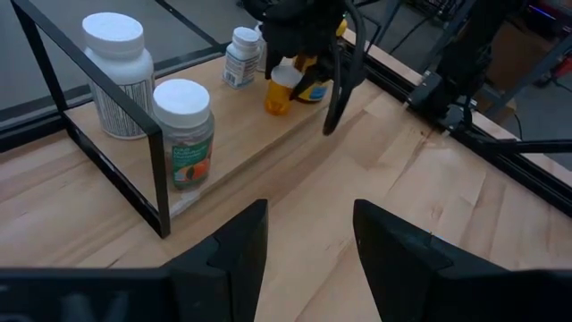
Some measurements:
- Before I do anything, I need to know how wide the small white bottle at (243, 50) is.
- Approximately 4.8 centimetres.
